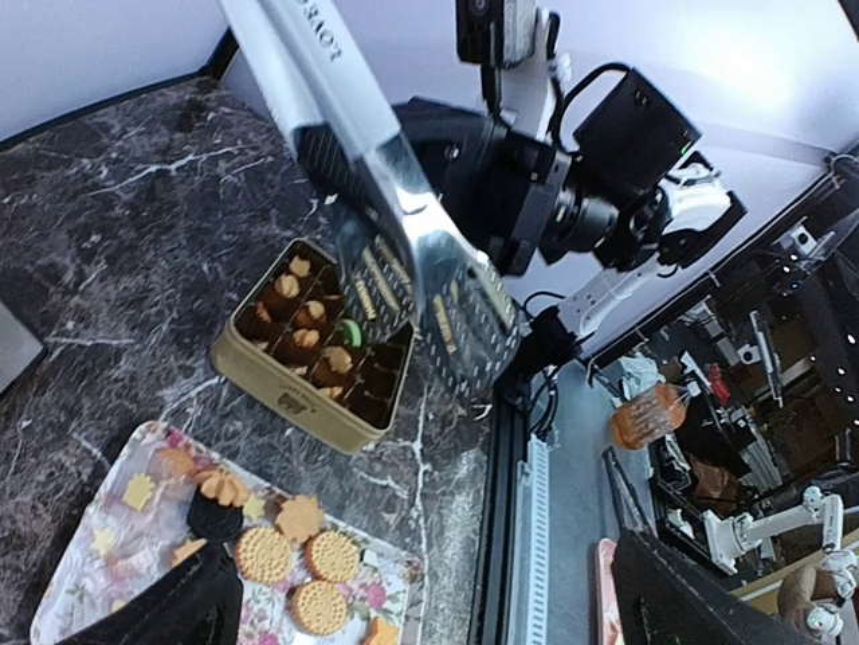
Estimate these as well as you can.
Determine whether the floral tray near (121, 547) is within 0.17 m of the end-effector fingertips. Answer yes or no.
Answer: no
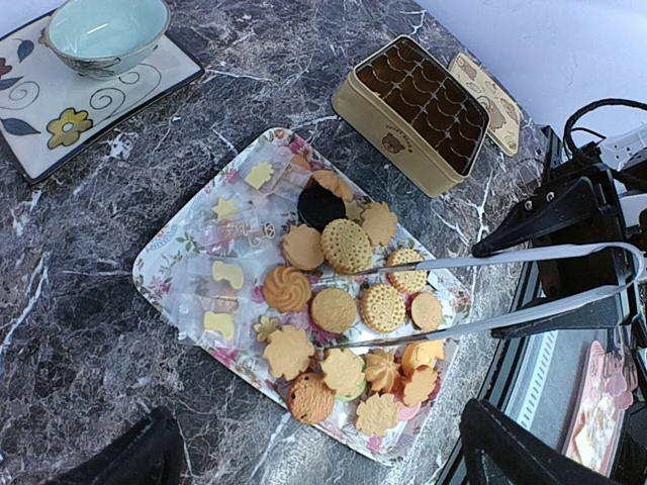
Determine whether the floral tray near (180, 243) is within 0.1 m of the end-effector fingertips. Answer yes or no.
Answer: no
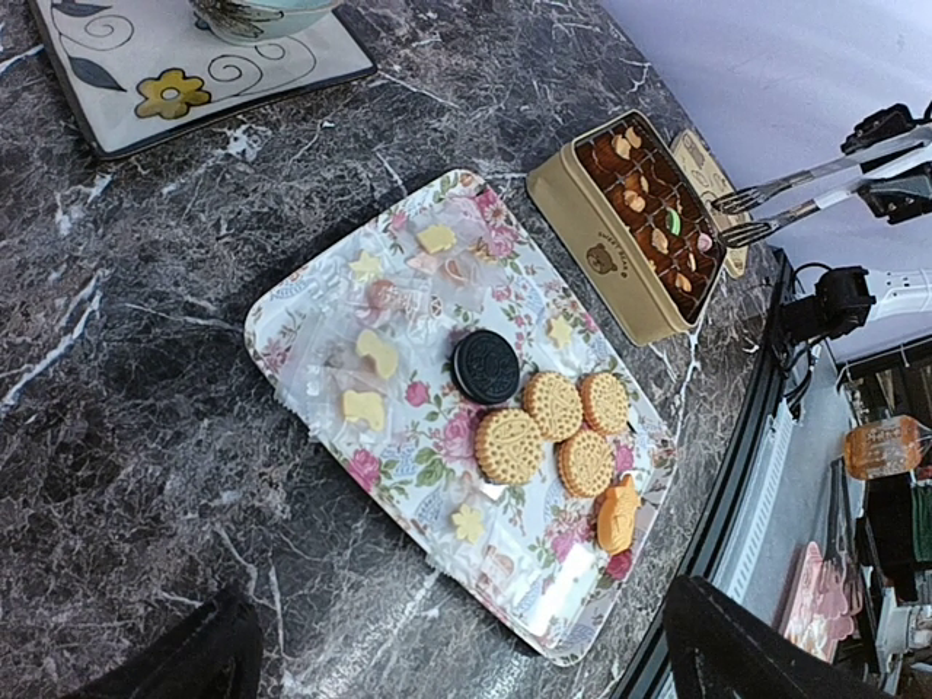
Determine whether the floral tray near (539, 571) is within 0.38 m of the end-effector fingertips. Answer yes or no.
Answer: yes
